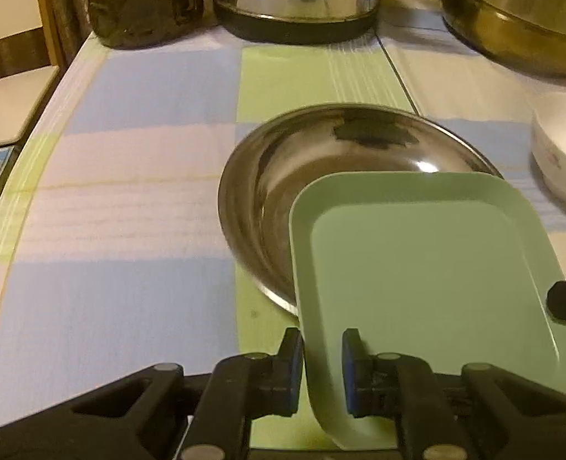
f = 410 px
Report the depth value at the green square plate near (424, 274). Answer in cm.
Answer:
18.7 centimetres.
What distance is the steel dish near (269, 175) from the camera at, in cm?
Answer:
29.9 centimetres.
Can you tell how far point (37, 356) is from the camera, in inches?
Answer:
8.9 inches.
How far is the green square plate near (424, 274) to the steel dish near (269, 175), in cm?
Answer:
14.9 centimetres.
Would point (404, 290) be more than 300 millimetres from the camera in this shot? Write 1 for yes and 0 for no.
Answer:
0
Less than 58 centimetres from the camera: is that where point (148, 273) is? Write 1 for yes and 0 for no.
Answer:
1
